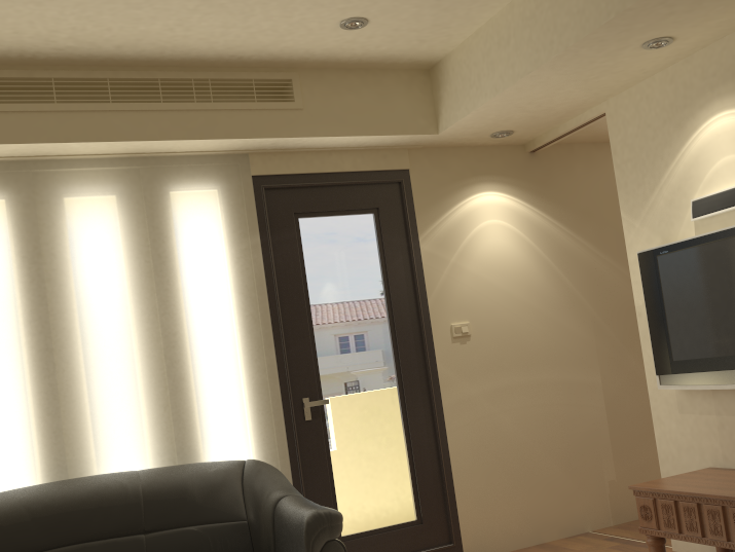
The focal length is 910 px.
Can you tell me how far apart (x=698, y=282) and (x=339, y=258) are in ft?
6.97

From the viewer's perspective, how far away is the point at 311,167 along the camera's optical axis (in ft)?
18.1

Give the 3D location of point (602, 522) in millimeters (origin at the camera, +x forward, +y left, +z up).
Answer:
(5891, -1558, -1634)

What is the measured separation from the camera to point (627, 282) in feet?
20.5

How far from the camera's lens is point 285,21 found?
15.0ft

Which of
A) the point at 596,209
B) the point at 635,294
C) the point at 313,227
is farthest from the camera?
the point at 596,209

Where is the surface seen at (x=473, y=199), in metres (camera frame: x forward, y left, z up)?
(5.89, -0.69, 0.49)

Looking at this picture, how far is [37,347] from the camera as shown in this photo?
4.81m

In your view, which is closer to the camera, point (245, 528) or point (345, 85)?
point (245, 528)

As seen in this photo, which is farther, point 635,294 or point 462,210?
point 462,210

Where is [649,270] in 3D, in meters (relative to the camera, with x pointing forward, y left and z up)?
(4.82, -1.51, 0.03)

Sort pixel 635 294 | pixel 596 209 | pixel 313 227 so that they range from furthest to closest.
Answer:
1. pixel 596 209
2. pixel 313 227
3. pixel 635 294

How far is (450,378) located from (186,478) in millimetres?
1799

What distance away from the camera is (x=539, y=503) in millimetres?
5743

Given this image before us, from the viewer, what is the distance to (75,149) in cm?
488

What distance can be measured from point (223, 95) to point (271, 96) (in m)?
0.41

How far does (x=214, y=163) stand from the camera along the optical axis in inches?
208

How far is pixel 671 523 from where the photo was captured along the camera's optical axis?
4182 mm

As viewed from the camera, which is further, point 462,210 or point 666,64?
point 462,210

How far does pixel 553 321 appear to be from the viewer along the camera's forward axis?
5.98 metres

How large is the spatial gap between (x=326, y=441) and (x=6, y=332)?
5.99 feet

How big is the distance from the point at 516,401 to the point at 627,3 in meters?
2.78

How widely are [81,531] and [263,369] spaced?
1333 mm
